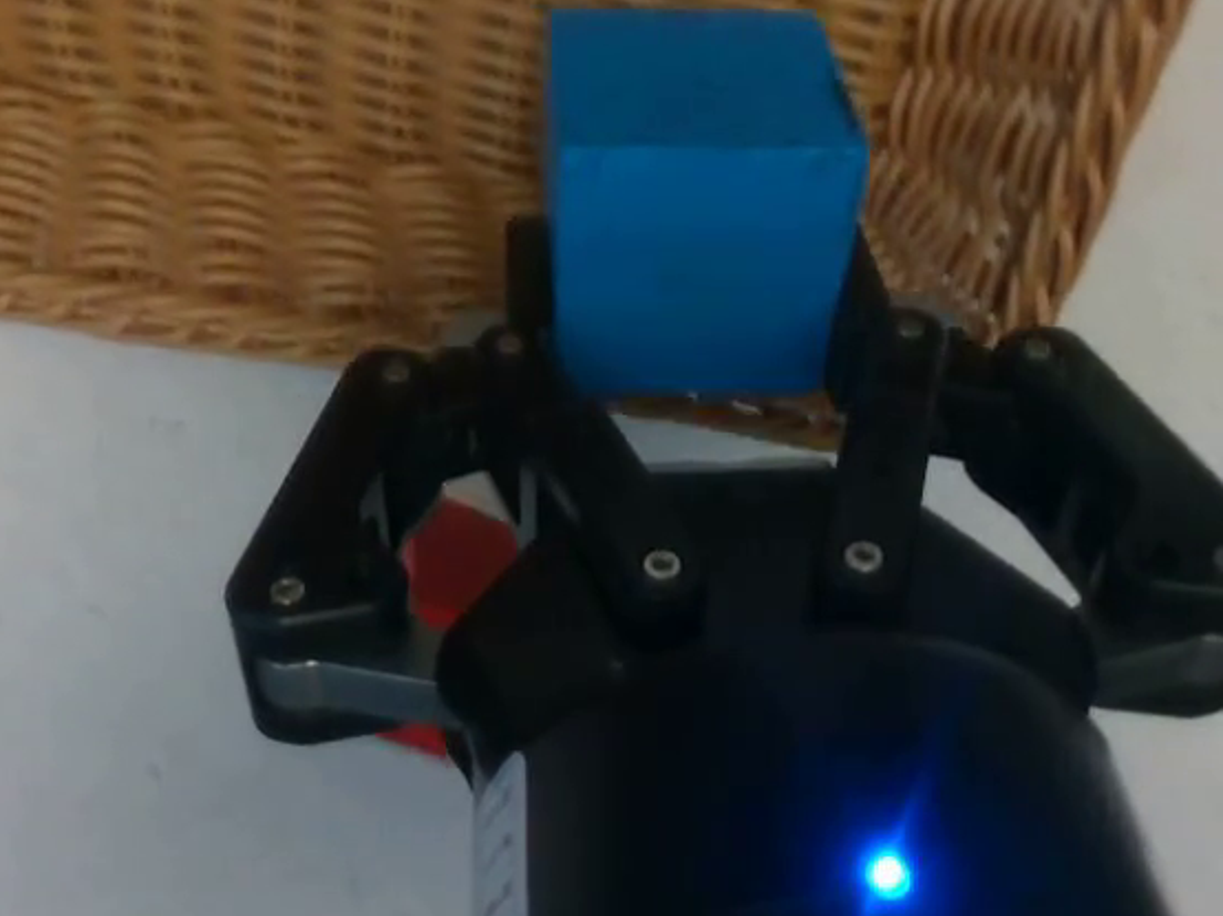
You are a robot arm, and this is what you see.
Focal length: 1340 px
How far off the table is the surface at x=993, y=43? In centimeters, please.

3.5

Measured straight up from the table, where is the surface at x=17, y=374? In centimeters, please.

0.0

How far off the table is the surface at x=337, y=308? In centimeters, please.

6.2

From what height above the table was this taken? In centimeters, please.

31.0

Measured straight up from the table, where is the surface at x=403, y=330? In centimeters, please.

6.5

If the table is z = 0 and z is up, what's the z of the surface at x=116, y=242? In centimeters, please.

5.3

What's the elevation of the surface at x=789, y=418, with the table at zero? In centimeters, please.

7.5

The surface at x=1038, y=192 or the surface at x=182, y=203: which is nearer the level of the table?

surface at x=182, y=203

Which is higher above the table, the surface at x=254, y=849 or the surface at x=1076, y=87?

surface at x=1076, y=87

